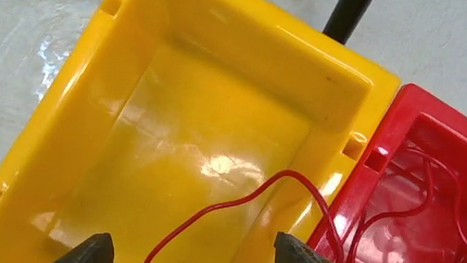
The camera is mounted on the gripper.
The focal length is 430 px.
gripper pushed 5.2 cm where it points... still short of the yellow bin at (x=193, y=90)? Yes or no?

yes

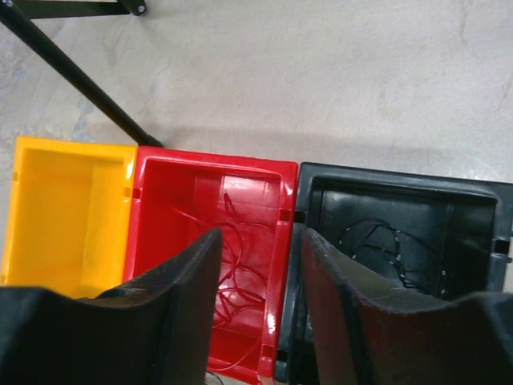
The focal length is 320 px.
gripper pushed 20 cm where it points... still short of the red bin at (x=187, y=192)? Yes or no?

no

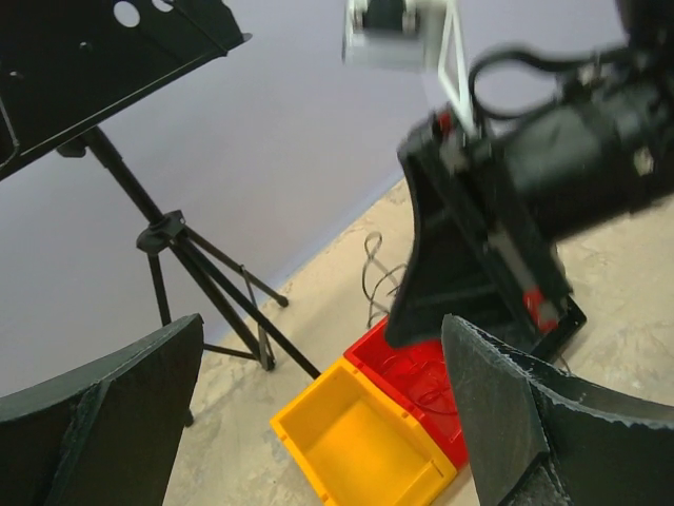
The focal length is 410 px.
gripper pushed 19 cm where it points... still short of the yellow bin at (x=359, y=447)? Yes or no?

no

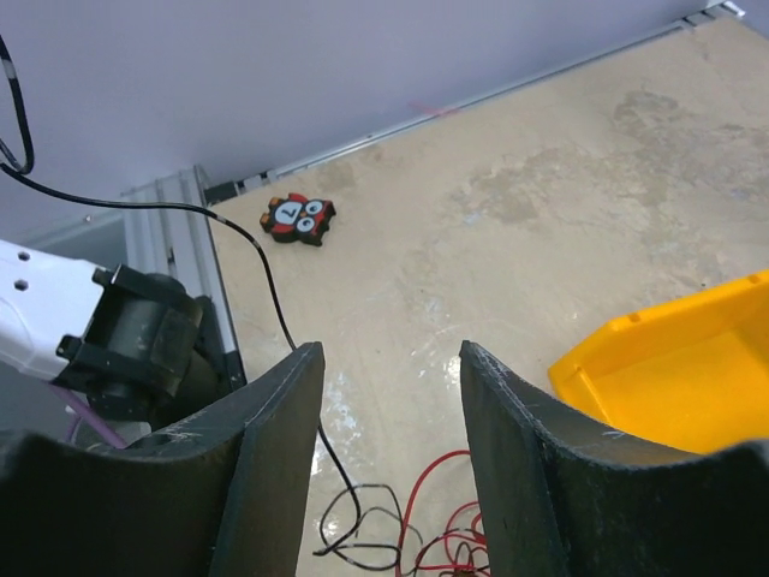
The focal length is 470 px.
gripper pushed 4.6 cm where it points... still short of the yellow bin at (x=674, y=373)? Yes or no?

yes

